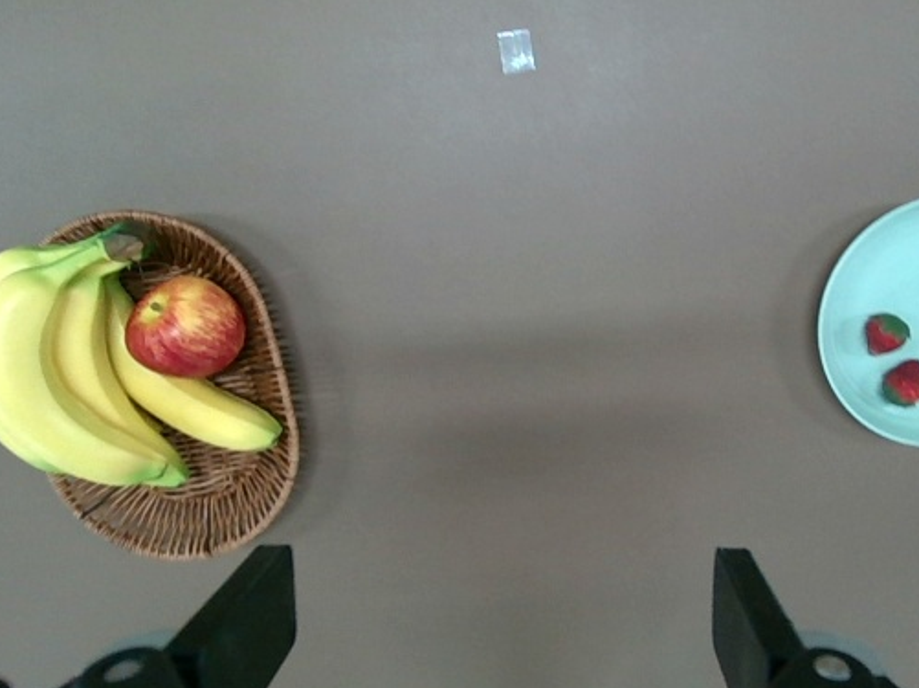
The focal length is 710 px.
true width of the red apple (centimetres):
8
the red apple depth from viewpoint (centimetres):
50
depth at the wicker basket (centimetres):
58
